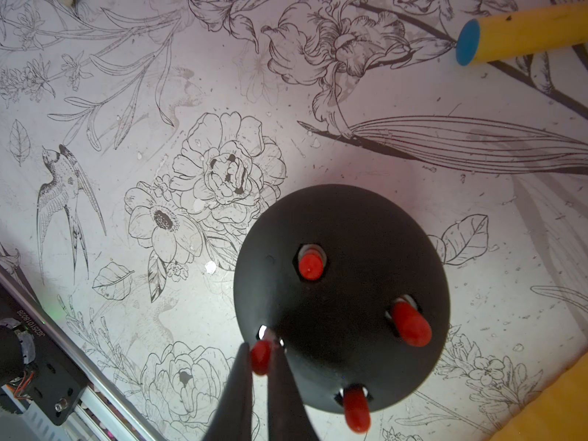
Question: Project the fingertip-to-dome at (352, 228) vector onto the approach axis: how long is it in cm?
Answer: 3.3 centimetres

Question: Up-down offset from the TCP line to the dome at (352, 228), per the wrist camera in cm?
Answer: 3.4 centimetres up

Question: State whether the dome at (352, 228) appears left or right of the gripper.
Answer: right

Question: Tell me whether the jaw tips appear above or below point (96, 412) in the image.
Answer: above

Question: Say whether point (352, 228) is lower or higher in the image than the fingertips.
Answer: higher

